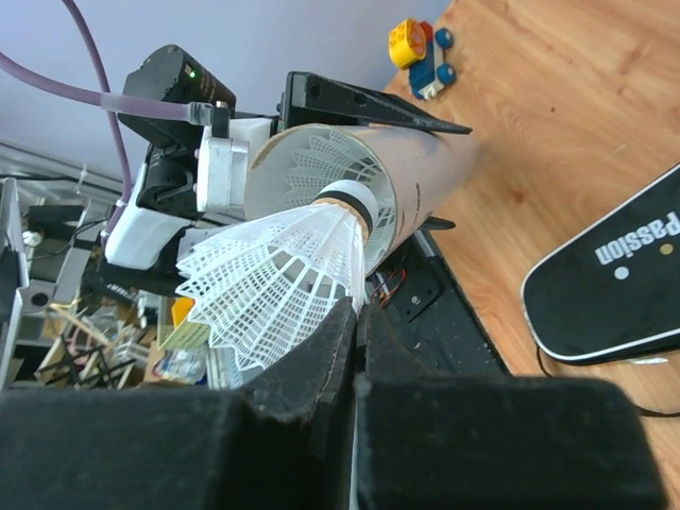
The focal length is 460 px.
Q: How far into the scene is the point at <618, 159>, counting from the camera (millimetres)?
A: approximately 410 mm
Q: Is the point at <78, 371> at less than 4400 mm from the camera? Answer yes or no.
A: yes
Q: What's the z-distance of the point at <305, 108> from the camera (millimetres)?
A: approximately 293 mm
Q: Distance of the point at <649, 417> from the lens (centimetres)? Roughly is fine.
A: approximately 34 cm
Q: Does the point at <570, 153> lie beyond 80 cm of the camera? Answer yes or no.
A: no
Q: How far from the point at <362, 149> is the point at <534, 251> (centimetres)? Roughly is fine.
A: approximately 34 cm
